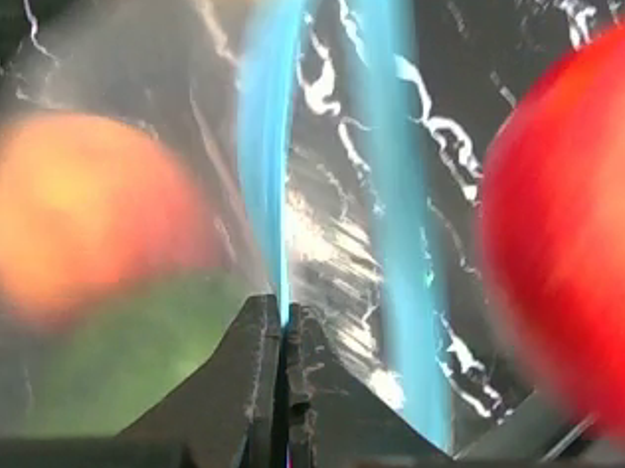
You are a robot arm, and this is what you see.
The spot at pixel x=376, y=172 and the spot at pixel x=165, y=164 differ in depth, and the closer of them is the spot at pixel x=165, y=164.
The range offset of the spot at pixel x=473, y=60 beyond the spot at pixel x=119, y=251 is 4.3 inches.
The scene depth at the spot at pixel x=234, y=125 is 13.0 inches.
Looking through the camera, the spot at pixel x=503, y=401 is about 14.8 inches away.
Going straight from the spot at pixel x=503, y=401 to the spot at pixel x=552, y=230 covers 11.1 inches.
Taking depth into account, the spot at pixel x=165, y=164 and the spot at pixel x=376, y=172 are 4.1 inches apart.
The spot at pixel x=552, y=230 appears at a camera distance of 4.4 inches.
